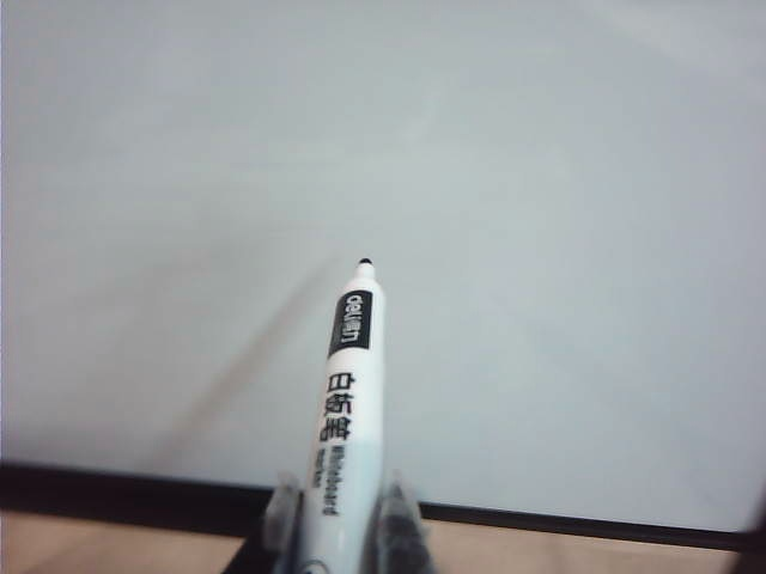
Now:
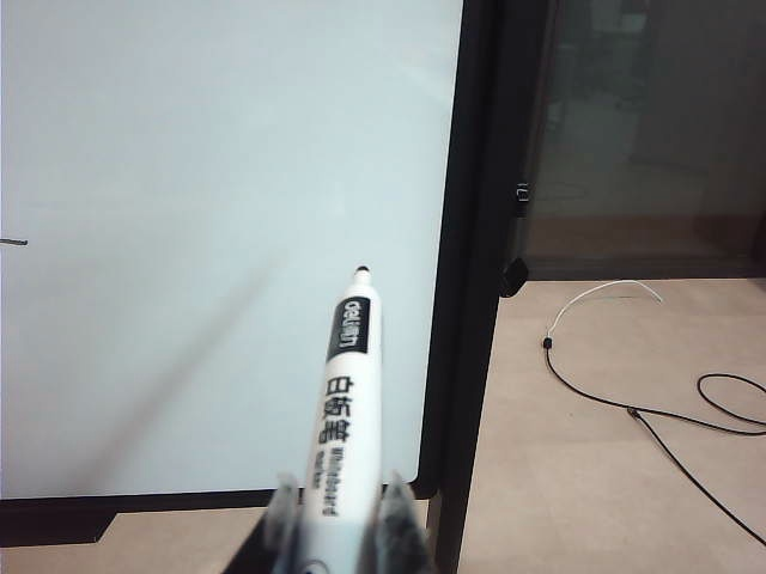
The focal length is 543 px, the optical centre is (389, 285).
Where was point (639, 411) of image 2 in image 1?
out of view
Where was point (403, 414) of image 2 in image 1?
[744, 451]
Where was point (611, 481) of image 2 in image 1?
out of view
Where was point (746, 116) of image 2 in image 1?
out of view
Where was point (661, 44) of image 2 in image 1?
out of view
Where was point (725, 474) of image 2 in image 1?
out of view
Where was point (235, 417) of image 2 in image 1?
[526, 436]
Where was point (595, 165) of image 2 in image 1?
out of view
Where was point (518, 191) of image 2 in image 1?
out of view
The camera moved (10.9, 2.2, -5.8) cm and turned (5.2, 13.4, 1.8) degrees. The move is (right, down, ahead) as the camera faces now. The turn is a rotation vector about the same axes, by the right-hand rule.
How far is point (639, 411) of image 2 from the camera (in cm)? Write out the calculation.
In image 1: out of view, so can't triangulate
Estimated depth ~ 157.9 cm
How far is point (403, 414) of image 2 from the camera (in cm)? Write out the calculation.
In image 1: (744, 451)
Lens distortion: small
With the camera's turn undone = (744, 451) rotated by (-5.2, -13.4, -1.8) degrees = (597, 476)
Parallax in x = 597 - 403 = 194 px
Pixels from centre = 597 - 389 = 208 px
Depth = (focal length * move right - pixels from centre * move ahead) / parallax = (543 * 10.9 - 208 * (-5.8)) / 194 = (5918.7 - (-1206.4)) / 194 = 7125.1 / 194 = 36.7 cm
